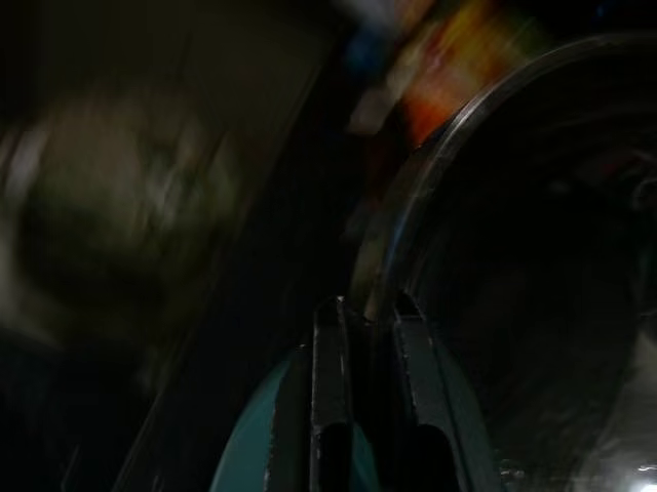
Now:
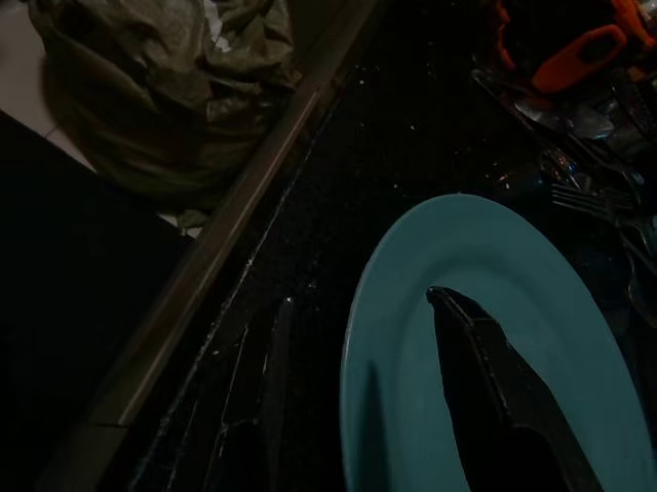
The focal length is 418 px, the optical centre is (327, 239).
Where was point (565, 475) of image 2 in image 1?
on the gripper
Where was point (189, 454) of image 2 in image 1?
on the gripper
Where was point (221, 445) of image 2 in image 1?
on the gripper
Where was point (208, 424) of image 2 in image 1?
on the gripper
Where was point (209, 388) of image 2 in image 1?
on the gripper
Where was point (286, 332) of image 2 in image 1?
on the gripper
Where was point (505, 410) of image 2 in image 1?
on the gripper
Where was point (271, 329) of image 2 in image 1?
on the gripper
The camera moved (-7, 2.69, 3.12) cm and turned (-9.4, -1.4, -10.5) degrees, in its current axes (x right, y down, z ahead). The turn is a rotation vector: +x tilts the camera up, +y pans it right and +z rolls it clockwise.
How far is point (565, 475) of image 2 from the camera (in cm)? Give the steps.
Match in image 1: it moves with the camera, so can't triangulate
Depth by eye ≈ 6.2 cm
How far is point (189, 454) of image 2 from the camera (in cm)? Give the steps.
Match in image 1: it moves with the camera, so can't triangulate
Depth by eye ≈ 6.4 cm
